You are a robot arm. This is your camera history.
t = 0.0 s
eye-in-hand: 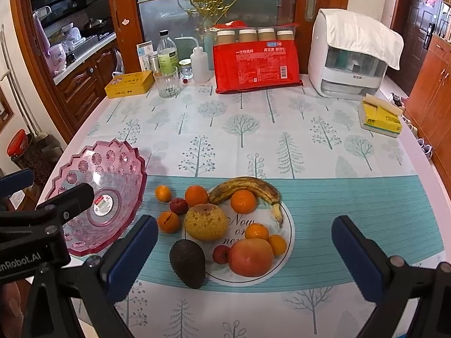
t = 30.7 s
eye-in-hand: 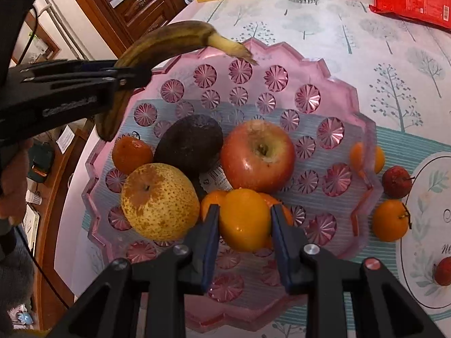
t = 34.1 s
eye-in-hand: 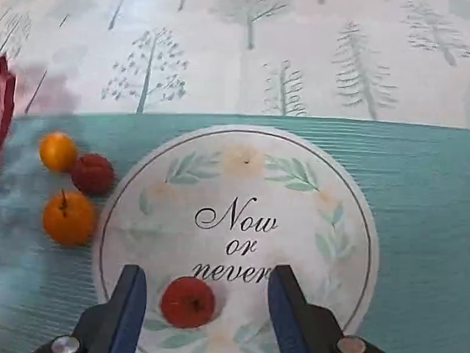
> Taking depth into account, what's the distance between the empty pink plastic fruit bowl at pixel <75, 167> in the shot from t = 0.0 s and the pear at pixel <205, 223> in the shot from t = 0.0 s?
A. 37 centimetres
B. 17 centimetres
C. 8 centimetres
A.
